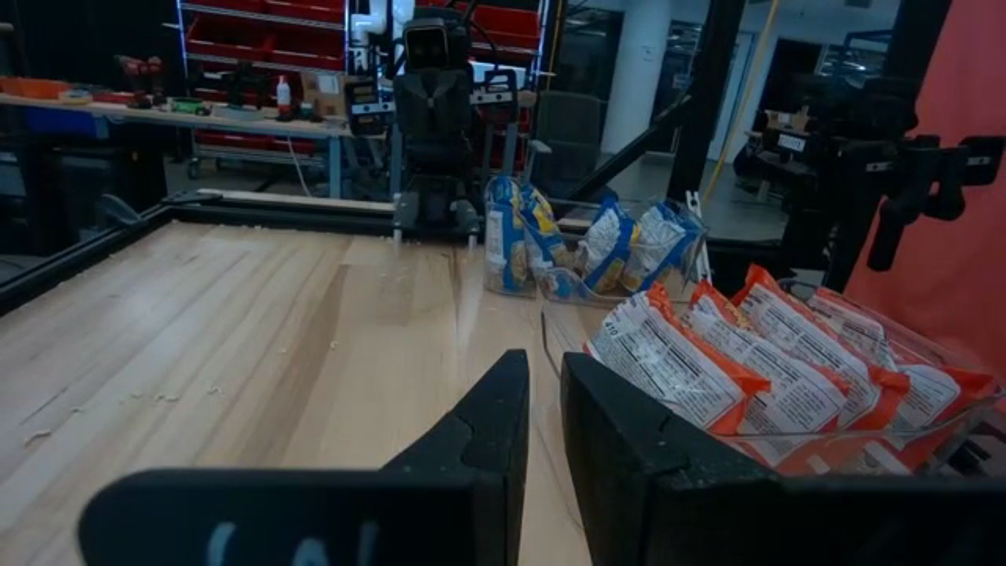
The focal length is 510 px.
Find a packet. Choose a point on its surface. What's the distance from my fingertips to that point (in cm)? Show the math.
Where the fingertips would meet: at (553, 376), depth ~ 11.0 cm
Packet: at (645, 345), depth ~ 32.5 cm
Forward = object depth - fingertip depth = 32.5 - 11.0 = 21.5 cm
Right of the fingertips ~ 7.9 cm
Down from the fingertips ~ 1.8 cm
Distance = sqrt(forward**2 + right**2 + down**2) = sqrt(21.5**2 + 7.9**2 + 1.8**2) = 23.0 cm
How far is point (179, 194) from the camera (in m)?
0.75
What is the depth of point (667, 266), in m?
0.64
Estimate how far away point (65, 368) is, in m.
0.37
